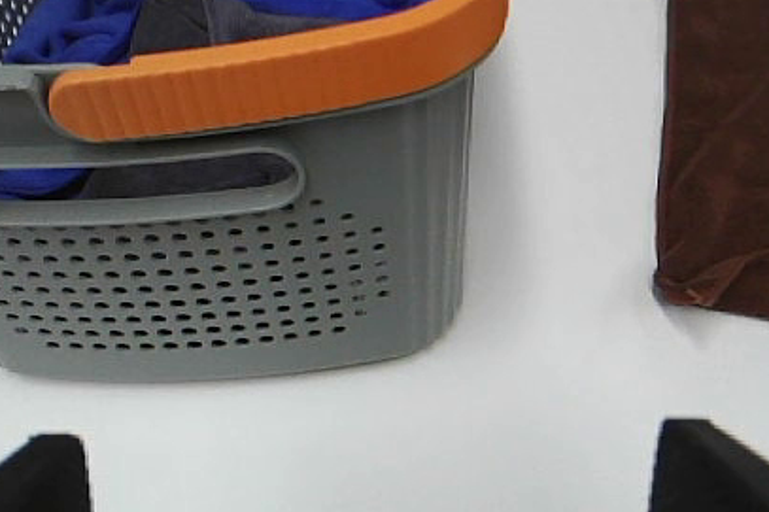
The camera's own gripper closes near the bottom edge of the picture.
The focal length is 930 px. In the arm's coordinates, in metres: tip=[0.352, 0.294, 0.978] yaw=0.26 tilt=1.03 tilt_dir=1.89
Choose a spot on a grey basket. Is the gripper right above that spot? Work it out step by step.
Grey basket: pixel (216, 195)
Where the gripper would land: below the image
Gap right in the image ~ -0.061 m
Gap up in the image ~ 0.165 m
Image right, in the arm's axes = (cos(yaw), sin(yaw)) = (cos(0.26), sin(0.26)) = (0.966, 0.257)
Image up, in the arm's axes = (-sin(yaw), cos(yaw)) = (-0.257, 0.966)
Move = gap right * image right + gap up * image up = -0.061 * (0.966, 0.257) + 0.165 * (-0.257, 0.966) = (-0.101, 0.144) m
Goal = tip + move = (0.352, 0.294) + (-0.101, 0.144) = (0.251, 0.438) m
Length of the move = sqrt((-0.101)**2 + 0.144**2) = 0.176 m
Lined up (within 0.02 m)? 0.176 >= 0.02, so no
